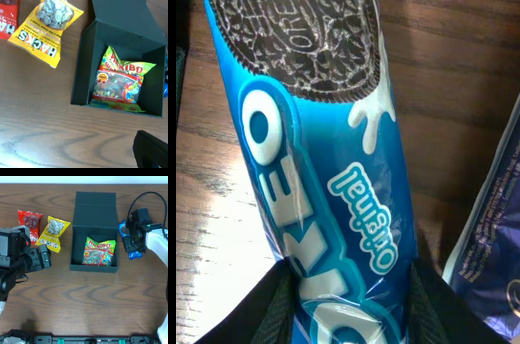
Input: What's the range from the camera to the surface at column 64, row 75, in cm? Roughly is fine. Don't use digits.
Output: thirty-six centimetres
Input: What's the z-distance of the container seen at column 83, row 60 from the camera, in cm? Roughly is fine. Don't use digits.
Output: thirty-four centimetres
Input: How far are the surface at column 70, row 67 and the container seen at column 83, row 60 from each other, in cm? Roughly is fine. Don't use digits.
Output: four centimetres
